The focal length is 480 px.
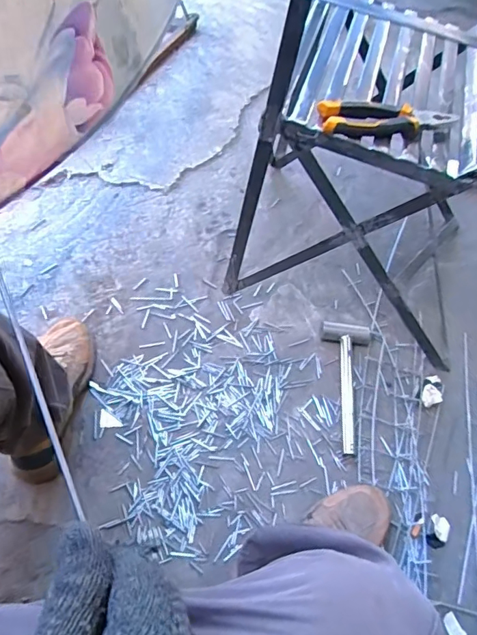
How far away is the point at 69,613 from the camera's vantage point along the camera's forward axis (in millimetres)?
220

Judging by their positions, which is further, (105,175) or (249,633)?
(105,175)

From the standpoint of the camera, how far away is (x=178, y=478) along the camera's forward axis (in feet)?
2.611

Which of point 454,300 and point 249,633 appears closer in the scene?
point 249,633

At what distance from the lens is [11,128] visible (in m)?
0.794

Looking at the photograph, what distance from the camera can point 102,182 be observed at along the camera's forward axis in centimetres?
115.1

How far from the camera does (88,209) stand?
1095mm

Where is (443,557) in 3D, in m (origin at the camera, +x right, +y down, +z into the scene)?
(0.330, 0.387, 0.770)

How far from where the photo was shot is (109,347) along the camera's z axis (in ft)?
3.008

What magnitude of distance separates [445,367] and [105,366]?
66.4 centimetres

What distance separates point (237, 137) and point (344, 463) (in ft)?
2.847

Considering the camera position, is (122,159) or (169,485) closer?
(169,485)

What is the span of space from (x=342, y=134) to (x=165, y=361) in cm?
50.8

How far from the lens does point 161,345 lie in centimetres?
92.4

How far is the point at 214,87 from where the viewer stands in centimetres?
138.0

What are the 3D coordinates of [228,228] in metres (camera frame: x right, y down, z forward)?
(-0.023, -0.206, 1.106)

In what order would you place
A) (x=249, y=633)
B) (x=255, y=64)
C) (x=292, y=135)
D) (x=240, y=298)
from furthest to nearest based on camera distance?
(x=255, y=64) → (x=240, y=298) → (x=292, y=135) → (x=249, y=633)

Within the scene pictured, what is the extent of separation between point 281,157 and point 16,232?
0.641m

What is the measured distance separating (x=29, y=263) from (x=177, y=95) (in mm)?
662

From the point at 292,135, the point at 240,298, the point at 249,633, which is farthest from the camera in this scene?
the point at 240,298

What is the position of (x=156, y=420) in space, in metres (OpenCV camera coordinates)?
(-0.145, 0.182, 0.840)

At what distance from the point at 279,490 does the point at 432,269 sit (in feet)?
1.958

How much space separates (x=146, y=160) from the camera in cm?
119.7
